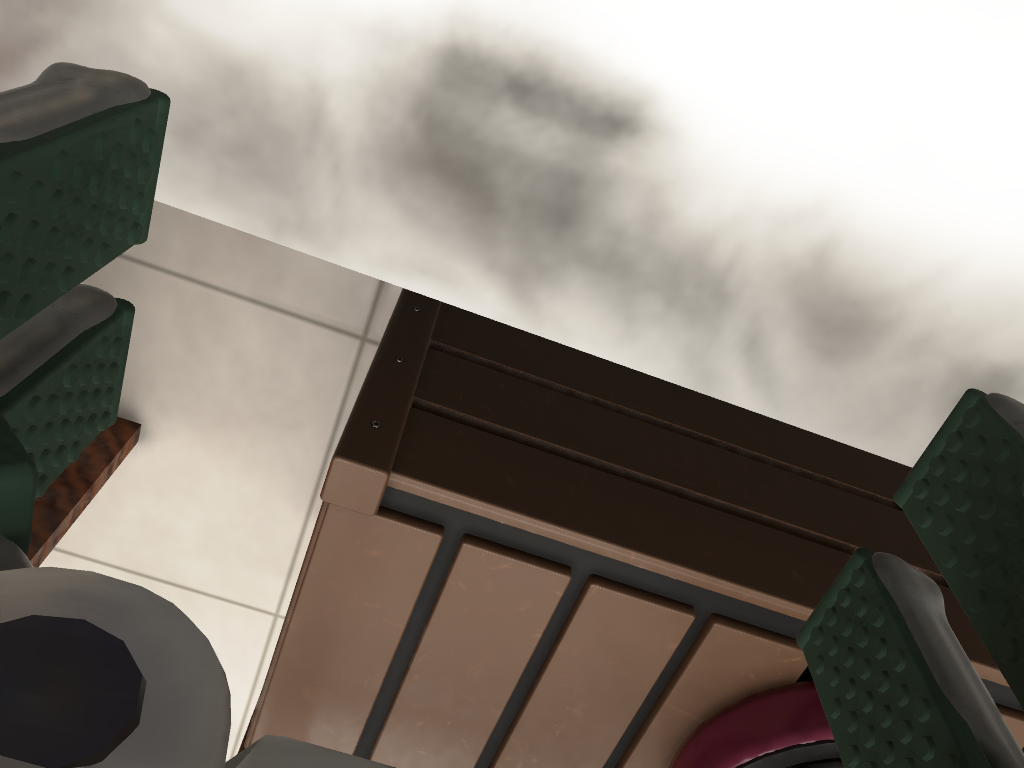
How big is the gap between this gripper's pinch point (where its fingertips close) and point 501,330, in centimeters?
50.6

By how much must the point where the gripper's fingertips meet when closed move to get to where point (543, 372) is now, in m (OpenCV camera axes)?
(0.019, -0.010, 0.470)

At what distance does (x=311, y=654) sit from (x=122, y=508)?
1.18 m

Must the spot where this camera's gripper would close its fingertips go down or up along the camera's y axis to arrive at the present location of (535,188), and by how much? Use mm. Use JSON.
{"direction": "up", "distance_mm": 62}

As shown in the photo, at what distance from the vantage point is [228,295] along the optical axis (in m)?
1.34

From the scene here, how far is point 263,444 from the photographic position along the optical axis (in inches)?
57.43

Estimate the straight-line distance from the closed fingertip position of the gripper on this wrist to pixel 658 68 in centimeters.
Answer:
16.0

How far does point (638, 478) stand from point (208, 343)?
1012mm

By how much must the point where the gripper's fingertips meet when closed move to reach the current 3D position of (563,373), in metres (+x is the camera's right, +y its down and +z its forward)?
(0.033, -0.010, 0.480)

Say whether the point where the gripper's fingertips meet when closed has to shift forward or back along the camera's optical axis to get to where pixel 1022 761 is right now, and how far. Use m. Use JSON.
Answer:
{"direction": "back", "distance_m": 0.022}

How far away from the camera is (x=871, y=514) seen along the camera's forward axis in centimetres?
59.3

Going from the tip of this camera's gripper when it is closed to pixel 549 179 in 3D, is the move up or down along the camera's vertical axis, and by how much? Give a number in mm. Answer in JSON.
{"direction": "up", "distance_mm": 65}

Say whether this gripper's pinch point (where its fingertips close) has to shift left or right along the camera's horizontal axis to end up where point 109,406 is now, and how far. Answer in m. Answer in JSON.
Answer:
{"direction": "left", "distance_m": 0.060}

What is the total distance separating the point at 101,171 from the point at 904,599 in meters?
0.12

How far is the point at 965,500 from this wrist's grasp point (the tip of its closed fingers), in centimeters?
6.0

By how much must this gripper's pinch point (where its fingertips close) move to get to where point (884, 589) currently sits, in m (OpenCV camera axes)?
(0.052, 0.027, 0.000)

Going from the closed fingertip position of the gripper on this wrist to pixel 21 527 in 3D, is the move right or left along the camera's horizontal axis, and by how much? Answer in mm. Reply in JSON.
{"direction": "left", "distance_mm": 30}

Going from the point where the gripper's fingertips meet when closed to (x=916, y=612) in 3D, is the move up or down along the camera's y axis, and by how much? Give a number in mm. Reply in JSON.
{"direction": "down", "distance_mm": 30}

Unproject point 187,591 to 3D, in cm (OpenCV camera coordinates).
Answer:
(-58.9, 37.7, 161.5)

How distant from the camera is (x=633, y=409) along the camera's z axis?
0.60 metres
